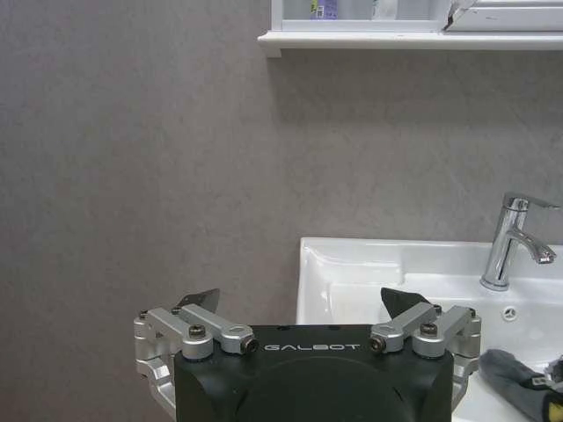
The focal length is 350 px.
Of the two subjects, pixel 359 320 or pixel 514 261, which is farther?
pixel 514 261

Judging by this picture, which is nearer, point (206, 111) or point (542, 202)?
point (542, 202)

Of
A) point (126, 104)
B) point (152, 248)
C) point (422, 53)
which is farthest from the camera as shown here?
point (152, 248)

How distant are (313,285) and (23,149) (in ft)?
2.282

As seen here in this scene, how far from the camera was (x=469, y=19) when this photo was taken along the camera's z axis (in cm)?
53.2

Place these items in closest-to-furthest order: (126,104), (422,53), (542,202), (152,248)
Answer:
(542,202) → (422,53) → (126,104) → (152,248)

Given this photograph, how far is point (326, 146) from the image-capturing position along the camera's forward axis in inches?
27.93

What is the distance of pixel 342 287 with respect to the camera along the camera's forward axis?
68.7 cm

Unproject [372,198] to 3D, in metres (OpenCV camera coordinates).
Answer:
(0.190, -0.037, 0.733)

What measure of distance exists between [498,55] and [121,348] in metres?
1.066

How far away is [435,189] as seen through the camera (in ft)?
2.362

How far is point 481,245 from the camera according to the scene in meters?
0.732

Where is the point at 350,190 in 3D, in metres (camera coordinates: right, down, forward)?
(0.144, -0.053, 0.732)

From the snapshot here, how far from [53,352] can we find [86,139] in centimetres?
57.6

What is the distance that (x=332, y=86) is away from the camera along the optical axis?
677 millimetres

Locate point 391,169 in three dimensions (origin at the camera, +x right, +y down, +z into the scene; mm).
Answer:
(226, -96, 714)

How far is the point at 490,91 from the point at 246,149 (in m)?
0.490

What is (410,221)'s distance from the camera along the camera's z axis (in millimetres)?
742

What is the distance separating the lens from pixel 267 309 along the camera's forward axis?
824 millimetres

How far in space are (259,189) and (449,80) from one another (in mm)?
431

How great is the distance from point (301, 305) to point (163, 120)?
1.539ft

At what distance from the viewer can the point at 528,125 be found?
674 millimetres
